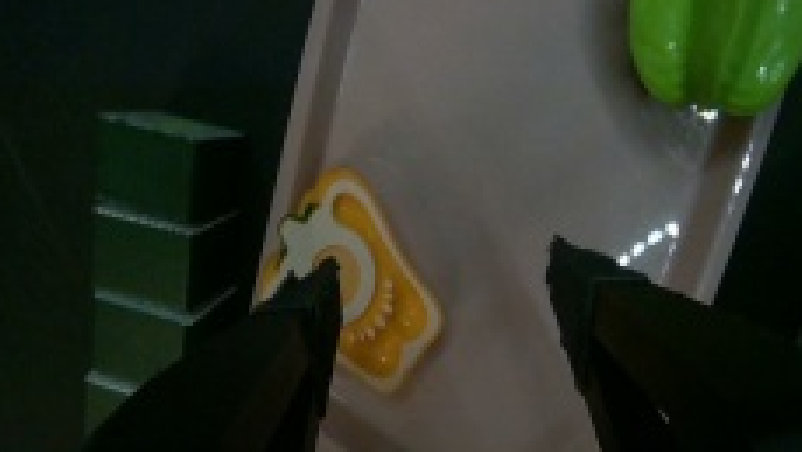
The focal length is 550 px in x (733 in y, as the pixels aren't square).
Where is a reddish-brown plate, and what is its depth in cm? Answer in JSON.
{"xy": [499, 82], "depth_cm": 18.2}
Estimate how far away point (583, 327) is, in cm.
12.5
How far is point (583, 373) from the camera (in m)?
0.127
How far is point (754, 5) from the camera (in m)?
0.130
